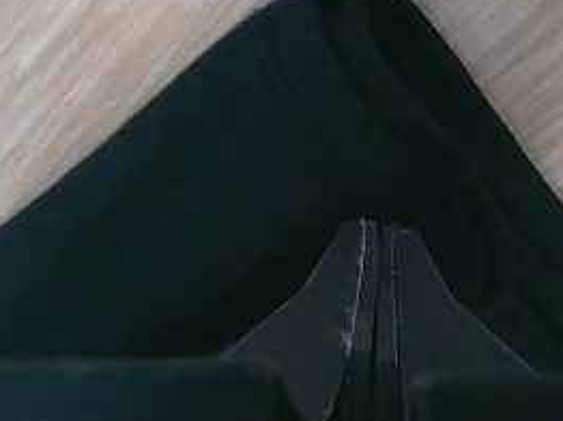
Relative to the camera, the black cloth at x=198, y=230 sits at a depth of 8.7 inches.
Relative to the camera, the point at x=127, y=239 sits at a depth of 9.1 inches.
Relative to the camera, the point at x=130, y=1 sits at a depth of 8.5 inches.
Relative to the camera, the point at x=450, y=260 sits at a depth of 7.7 inches.
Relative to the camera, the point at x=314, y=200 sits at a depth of 8.0 inches.
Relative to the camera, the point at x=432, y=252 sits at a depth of 7.8 inches.
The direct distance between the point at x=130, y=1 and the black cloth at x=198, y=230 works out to 2.4 inches.
